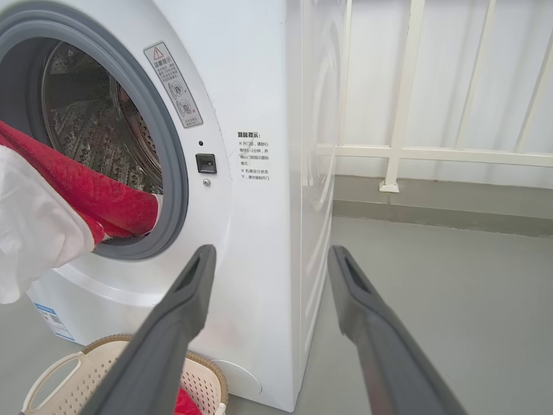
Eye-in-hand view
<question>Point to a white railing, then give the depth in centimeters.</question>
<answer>(400, 114), 98.0 cm</answer>
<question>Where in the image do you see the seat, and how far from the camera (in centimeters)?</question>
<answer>Seat not found</answer>
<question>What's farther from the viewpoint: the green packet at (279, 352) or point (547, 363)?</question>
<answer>Green packet not found</answer>
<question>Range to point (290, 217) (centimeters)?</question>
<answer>~28.9 cm</answer>
